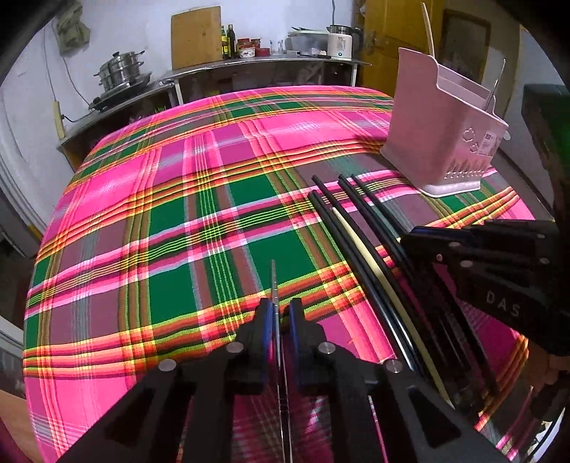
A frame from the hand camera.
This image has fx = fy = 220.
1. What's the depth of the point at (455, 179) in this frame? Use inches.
About 7.1 in
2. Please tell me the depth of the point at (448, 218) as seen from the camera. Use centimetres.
About 16.9 cm
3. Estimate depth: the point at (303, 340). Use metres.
About 0.085 m
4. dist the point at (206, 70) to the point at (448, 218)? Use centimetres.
About 114.3 cm
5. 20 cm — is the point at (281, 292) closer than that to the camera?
Yep
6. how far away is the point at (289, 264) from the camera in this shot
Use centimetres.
About 14.6 cm
